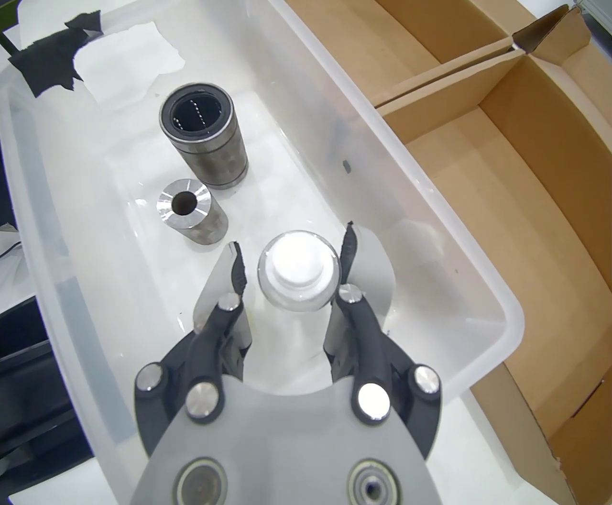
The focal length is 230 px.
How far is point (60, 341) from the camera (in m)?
0.096
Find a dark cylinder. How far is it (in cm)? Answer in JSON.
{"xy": [198, 120], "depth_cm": 17.7}
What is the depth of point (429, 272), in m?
0.139
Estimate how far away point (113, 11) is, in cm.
13.5
